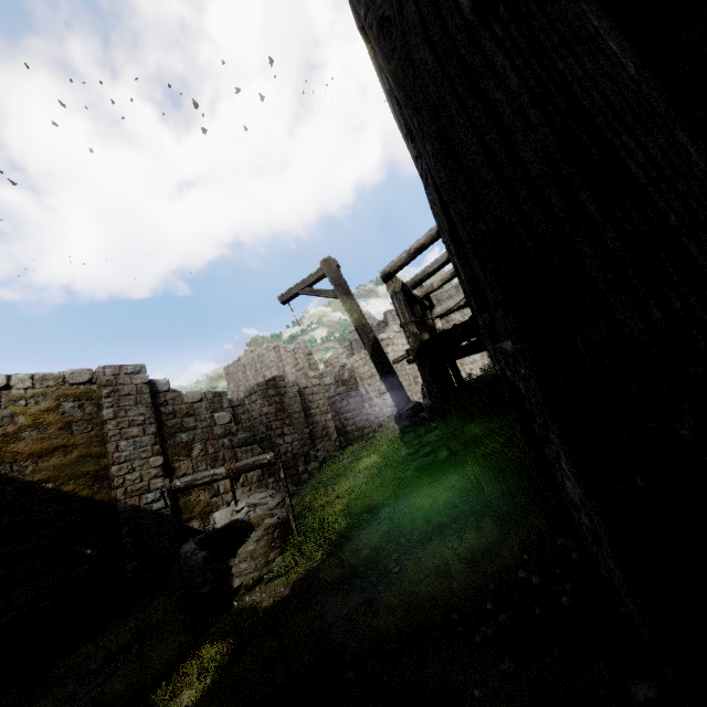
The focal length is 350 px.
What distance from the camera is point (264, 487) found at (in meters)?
13.4

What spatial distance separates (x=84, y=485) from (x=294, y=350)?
65.7ft

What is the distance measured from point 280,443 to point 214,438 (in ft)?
8.43

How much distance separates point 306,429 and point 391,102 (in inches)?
763

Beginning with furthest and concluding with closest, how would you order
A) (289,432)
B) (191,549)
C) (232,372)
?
(232,372)
(289,432)
(191,549)

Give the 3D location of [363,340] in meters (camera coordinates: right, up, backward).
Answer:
(0.21, 0.26, -7.14)

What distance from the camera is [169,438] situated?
1161 centimetres

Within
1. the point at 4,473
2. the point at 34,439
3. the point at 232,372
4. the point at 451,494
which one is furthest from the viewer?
the point at 232,372

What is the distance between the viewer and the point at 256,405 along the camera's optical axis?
575 inches

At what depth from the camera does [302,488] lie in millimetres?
12469

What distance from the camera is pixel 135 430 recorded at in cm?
1075

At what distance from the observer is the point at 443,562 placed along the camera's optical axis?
288cm

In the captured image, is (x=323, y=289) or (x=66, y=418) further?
(x=66, y=418)

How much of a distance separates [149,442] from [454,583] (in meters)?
11.0

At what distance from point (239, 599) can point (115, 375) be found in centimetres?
836

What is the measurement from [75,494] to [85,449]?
1.19 metres

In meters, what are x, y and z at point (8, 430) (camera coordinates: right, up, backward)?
(-8.83, -1.96, -9.04)

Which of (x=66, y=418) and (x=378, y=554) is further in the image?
(x=66, y=418)

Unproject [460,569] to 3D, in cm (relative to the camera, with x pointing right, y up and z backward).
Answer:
(81, -163, -267)

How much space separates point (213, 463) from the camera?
12.4 m

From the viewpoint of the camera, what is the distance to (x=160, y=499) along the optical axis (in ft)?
34.7

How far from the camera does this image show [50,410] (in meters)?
9.74
